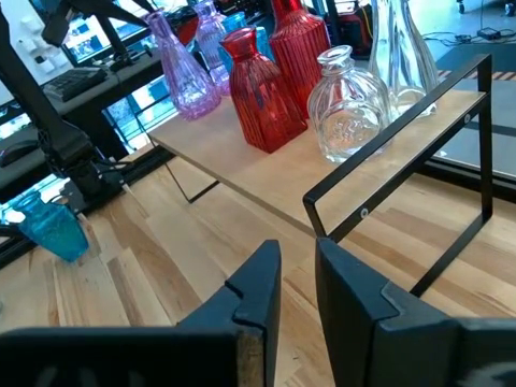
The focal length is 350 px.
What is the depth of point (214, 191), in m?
0.625
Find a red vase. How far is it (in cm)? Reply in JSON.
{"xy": [272, 122], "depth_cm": 33.9}
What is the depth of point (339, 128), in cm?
27.4
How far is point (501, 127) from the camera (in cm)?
177.7
